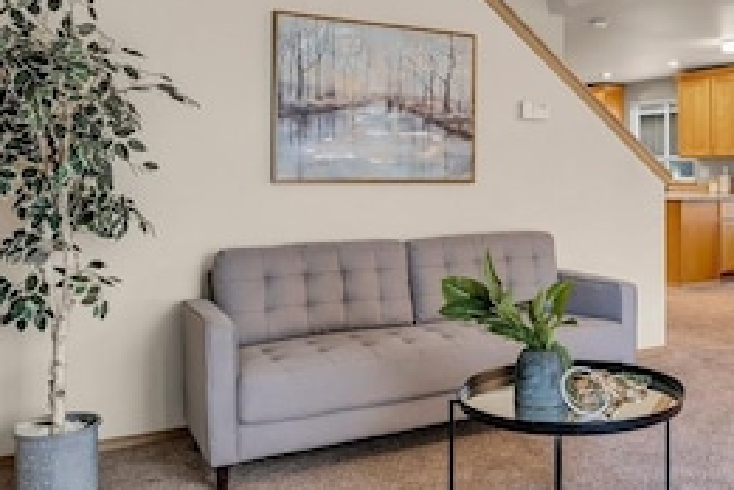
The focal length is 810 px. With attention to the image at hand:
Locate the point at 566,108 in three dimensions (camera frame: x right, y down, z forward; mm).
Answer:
(1153, -786, 4496)

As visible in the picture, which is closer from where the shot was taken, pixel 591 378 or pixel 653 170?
pixel 591 378

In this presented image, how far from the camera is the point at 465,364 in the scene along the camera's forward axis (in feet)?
10.9

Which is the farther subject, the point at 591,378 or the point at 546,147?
the point at 546,147

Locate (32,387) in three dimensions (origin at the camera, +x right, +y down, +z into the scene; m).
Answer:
(-1.22, 0.52, 3.57)

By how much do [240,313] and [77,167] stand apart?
0.88 m

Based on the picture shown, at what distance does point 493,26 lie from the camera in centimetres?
426

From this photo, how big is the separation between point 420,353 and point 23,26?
1835mm

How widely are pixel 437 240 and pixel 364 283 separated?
0.45 m

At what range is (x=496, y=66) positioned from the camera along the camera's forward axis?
4.28 meters

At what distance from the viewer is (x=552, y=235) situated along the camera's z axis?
442 centimetres

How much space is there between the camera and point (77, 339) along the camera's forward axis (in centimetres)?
361

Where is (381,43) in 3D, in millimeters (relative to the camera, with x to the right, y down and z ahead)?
(85, -994, 3985)

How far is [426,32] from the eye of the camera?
408 centimetres

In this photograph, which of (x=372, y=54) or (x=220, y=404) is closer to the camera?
(x=220, y=404)

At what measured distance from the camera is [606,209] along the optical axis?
4.66 meters

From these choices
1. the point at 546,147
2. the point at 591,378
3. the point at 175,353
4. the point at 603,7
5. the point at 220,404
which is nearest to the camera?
the point at 591,378

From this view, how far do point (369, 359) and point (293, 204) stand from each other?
39.1 inches

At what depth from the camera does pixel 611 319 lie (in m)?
3.71

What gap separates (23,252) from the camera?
3.18 m

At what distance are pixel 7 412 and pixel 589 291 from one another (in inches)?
95.6

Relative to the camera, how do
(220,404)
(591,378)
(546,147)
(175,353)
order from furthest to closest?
(546,147) > (175,353) > (220,404) > (591,378)

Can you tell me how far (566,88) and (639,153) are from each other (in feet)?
2.18
